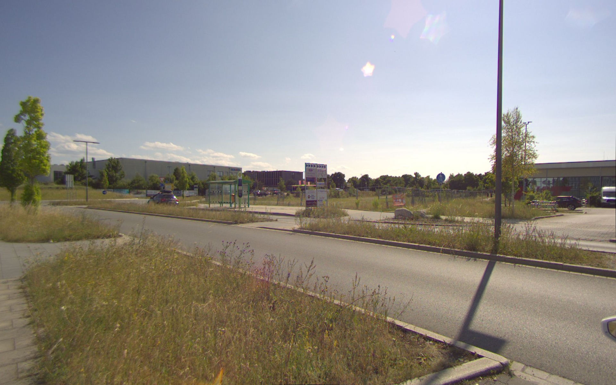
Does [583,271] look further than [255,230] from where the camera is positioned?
No

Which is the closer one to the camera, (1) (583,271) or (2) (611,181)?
(1) (583,271)

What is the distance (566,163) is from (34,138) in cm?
6347

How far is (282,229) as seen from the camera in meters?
11.8

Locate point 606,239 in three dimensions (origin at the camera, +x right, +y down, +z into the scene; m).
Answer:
(9.51, 1.38, 10.13)

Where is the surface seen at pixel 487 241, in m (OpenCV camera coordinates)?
(4.25, 1.07, 7.61)

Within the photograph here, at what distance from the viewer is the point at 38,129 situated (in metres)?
15.8

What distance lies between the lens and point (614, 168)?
4893cm

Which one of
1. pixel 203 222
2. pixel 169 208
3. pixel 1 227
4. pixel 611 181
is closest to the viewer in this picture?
pixel 1 227

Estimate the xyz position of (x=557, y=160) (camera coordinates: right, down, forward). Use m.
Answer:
(39.25, -5.20, 50.11)

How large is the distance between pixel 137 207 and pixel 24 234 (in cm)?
1464

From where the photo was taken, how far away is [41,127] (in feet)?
53.0

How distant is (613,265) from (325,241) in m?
6.26

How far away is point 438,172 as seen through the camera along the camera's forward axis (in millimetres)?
21338

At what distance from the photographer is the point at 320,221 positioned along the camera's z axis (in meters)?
11.8

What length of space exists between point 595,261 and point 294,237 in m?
7.23

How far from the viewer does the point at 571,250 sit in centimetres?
685

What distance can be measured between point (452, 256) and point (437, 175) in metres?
15.5

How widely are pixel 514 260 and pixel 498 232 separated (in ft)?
7.16

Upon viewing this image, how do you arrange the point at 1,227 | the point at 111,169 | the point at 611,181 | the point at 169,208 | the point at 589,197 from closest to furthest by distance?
the point at 1,227 < the point at 169,208 < the point at 589,197 < the point at 611,181 < the point at 111,169

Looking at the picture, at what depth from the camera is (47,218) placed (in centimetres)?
1240

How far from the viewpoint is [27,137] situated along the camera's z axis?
1530 cm
